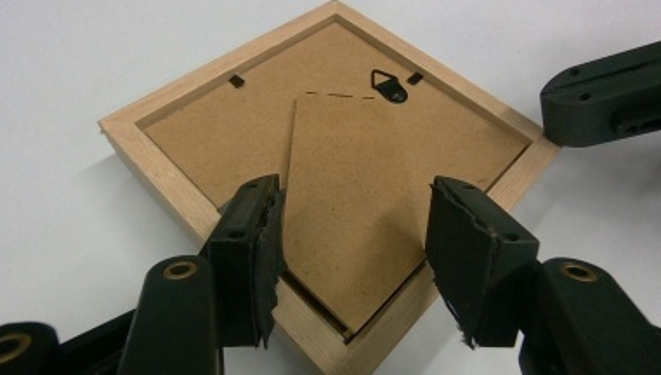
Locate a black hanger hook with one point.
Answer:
[391, 85]

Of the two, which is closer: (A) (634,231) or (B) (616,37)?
(A) (634,231)

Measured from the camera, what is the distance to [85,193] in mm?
149

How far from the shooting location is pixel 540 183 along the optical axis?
0.560ft

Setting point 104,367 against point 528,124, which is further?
point 528,124

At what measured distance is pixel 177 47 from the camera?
7.91 inches

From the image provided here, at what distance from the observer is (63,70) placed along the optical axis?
18.6 cm

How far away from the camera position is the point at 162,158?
12.4 centimetres

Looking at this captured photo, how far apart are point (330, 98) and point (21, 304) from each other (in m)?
0.131

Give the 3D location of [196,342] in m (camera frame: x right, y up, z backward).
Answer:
(-0.019, -0.022, -0.051)

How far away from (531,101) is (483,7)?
0.082m

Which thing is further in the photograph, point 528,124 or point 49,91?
point 49,91

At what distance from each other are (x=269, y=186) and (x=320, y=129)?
48mm

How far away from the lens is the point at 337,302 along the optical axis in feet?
0.293

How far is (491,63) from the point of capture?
0.214 metres

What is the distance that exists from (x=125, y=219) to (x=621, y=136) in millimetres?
181

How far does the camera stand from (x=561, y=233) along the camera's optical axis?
158 mm

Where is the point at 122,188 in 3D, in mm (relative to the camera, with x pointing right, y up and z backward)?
(-86, 0, -152)
